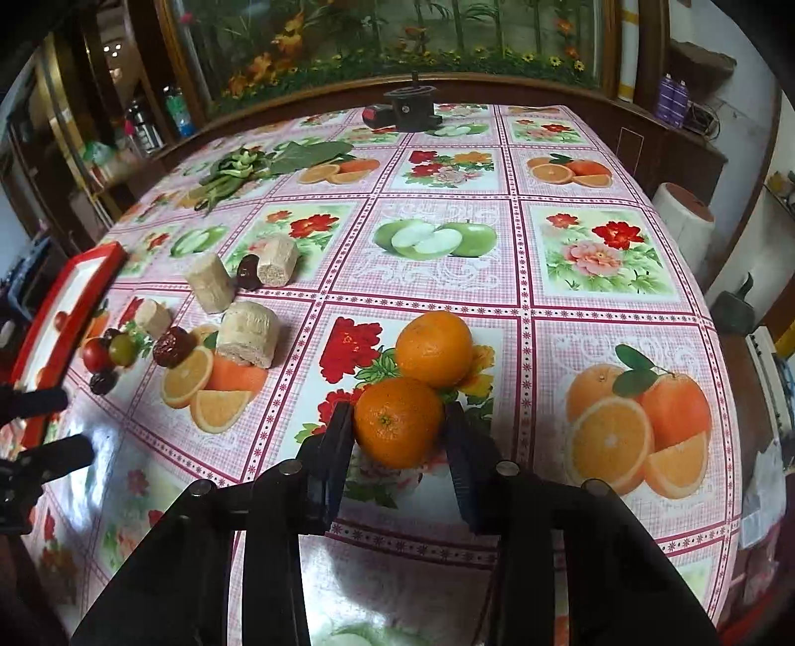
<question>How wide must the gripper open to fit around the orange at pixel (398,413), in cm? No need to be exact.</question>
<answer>My estimate is 3 cm.</answer>
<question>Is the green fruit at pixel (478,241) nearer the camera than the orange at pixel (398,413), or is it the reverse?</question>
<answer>The orange, it seems.</answer>
